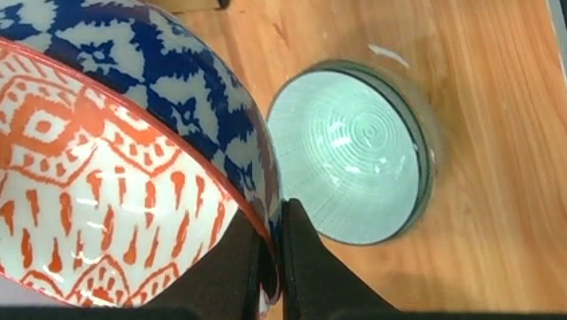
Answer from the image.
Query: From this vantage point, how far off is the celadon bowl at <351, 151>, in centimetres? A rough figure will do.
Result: 38 centimetres.
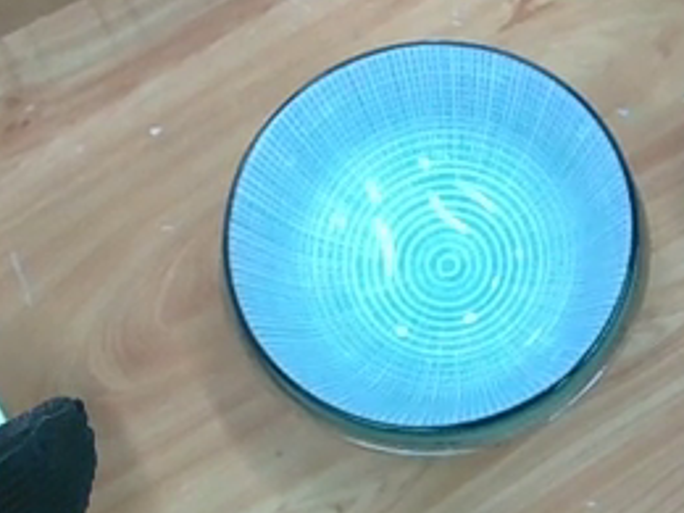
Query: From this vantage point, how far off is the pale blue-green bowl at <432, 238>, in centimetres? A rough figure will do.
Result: 33 centimetres.
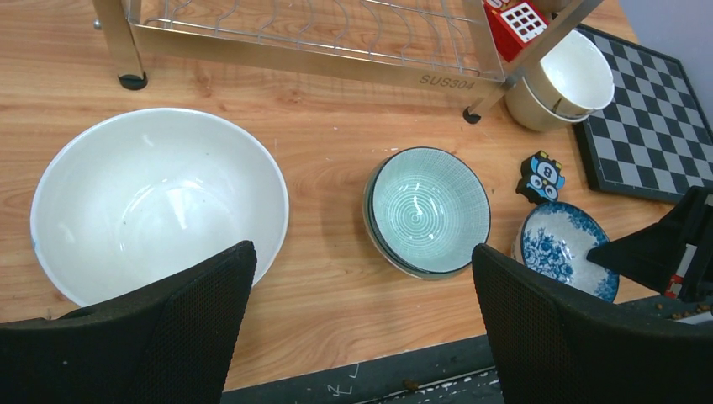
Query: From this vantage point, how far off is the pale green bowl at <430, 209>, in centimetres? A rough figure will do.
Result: 34 centimetres.
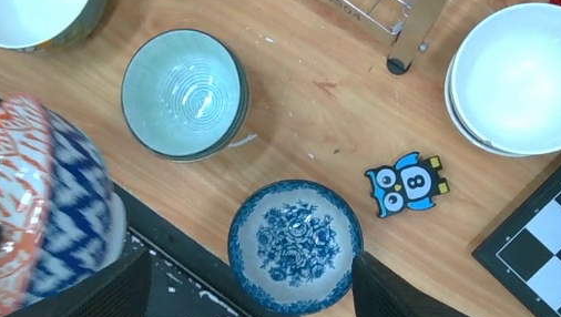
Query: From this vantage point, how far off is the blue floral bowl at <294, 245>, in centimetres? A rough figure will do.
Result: 46 centimetres.
